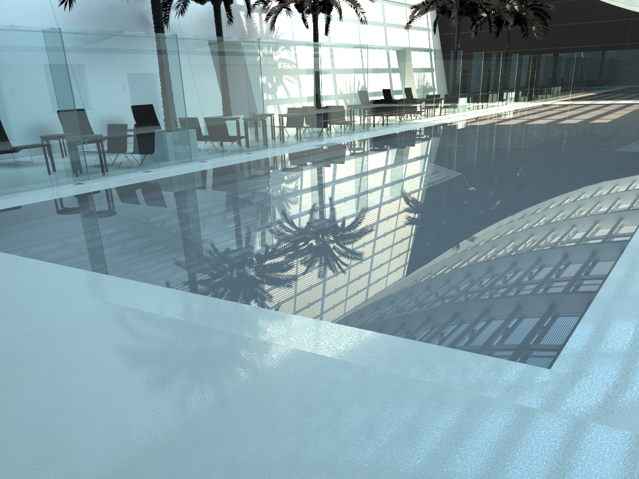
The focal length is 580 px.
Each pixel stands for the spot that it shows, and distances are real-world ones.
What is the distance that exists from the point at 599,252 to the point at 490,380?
318cm

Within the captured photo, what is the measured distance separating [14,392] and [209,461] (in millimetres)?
1469

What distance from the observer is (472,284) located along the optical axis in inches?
197

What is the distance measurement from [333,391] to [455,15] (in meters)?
27.6

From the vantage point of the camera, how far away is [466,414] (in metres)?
2.87

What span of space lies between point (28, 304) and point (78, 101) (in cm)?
771

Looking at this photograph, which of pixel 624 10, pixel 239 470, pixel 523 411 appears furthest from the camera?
pixel 624 10

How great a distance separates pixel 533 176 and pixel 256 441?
9041mm

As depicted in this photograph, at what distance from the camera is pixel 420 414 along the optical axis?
114 inches

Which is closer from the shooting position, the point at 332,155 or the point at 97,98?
the point at 97,98

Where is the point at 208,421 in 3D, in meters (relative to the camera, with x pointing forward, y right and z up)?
(2.89, -0.58, -0.94)

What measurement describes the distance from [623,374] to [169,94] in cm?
1192

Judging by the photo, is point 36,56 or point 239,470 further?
point 36,56

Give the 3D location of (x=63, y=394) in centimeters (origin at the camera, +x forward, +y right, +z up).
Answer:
(322, -149, -89)

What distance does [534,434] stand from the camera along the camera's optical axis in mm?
2678

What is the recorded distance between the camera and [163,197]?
979cm

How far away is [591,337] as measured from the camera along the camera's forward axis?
12.6 ft

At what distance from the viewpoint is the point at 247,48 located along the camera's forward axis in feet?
50.5

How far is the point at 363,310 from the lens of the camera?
449 centimetres

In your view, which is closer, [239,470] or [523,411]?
[239,470]

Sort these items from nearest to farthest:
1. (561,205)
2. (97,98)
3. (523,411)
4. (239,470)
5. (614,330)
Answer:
(239,470) < (523,411) < (614,330) < (561,205) < (97,98)

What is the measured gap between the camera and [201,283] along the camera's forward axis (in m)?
5.29

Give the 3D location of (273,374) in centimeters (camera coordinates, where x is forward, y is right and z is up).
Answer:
(338, -27, -81)
